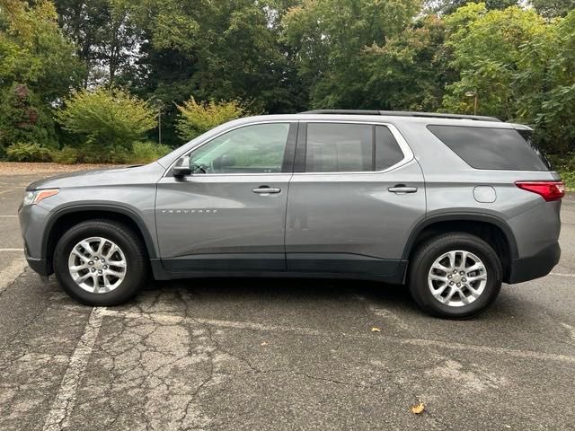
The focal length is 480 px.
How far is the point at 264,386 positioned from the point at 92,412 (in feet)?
3.25

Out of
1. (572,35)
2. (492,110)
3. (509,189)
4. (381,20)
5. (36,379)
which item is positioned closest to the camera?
(36,379)

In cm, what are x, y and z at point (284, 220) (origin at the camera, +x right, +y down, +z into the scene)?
(-3, 4, 399)

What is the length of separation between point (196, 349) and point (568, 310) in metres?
3.41

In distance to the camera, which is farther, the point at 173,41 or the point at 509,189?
the point at 173,41

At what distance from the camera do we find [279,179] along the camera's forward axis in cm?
402

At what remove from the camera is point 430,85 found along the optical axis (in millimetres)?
29125

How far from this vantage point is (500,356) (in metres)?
3.43

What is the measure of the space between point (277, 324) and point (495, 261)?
1893 mm

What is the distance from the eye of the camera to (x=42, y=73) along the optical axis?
1056 inches

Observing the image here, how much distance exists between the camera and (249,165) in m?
4.15

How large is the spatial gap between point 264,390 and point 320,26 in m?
30.8

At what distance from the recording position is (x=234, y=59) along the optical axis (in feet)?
116

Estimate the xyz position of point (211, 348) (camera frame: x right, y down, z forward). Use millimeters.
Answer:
(-546, 959, 3416)

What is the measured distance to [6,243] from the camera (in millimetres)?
6520

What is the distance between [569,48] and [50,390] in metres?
18.4

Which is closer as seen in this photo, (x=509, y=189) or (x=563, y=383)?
(x=563, y=383)

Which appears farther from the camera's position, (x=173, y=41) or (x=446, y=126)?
(x=173, y=41)

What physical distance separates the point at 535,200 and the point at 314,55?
31.1 metres

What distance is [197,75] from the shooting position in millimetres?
35938

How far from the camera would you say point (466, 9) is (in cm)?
2589

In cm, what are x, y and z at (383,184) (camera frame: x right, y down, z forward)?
(80, -26, 396)

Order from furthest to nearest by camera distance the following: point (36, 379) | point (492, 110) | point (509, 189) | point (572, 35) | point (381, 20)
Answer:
point (381, 20)
point (492, 110)
point (572, 35)
point (509, 189)
point (36, 379)
